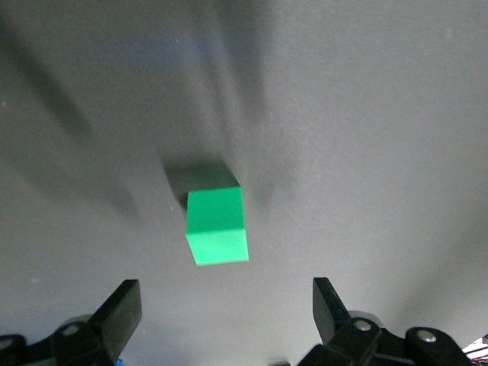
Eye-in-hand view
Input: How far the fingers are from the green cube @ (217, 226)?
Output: approx. 4.0 cm
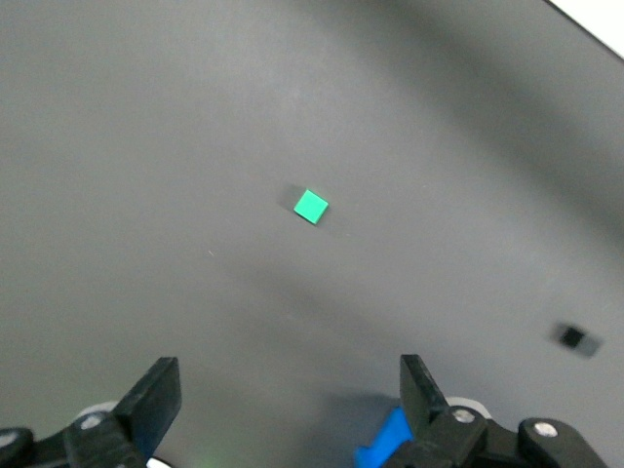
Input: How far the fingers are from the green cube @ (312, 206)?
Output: approx. 42.1 cm
